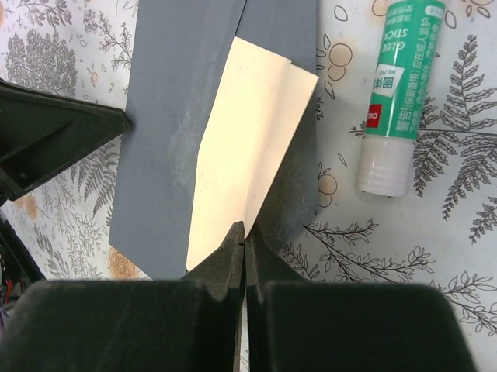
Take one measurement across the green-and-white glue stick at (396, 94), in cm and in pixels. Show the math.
Real size ≈ 1.9 cm
Opposite edges: (372, 89), (424, 100)
Apparent size = sqrt((424 - 372)^2 + (100 - 89)^2) = 53 px
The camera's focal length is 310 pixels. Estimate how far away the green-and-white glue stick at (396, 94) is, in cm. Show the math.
Distance from the camera = focal length * real size / apparent size = 310 * 1.9 / 53 = 11.1 cm
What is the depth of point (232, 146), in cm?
16.7
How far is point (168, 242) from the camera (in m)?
0.22
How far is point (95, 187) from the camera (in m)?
0.27
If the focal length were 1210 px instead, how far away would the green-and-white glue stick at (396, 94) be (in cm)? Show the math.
Distance from the camera = focal length * real size / apparent size = 1210 * 1.9 / 53 = 43.4 cm
